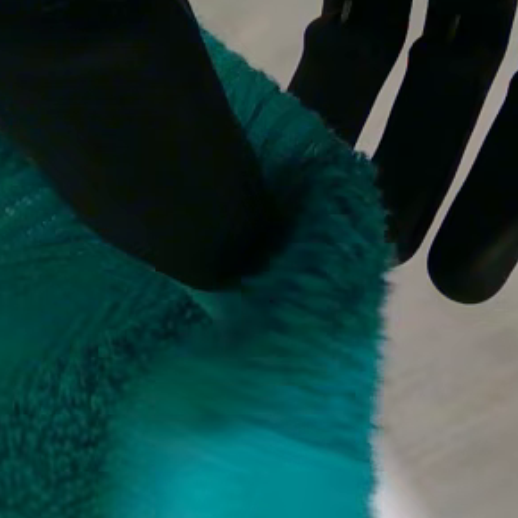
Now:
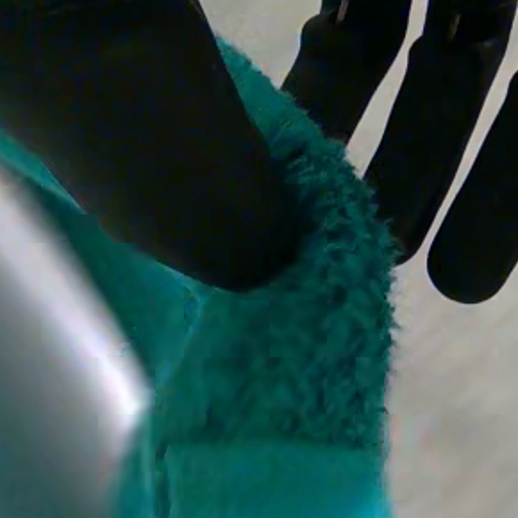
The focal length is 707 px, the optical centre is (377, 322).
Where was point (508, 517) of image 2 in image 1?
out of view
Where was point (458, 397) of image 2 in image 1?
out of view
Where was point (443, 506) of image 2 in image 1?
[487, 407]
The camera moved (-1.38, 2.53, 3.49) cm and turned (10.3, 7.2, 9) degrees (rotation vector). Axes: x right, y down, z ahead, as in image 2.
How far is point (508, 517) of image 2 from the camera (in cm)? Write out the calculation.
In image 1: out of view, so can't triangulate
Depth by eye ≈ 54.4 cm
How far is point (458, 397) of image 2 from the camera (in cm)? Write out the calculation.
In image 1: out of view, so can't triangulate
Depth by eye ≈ 55.0 cm
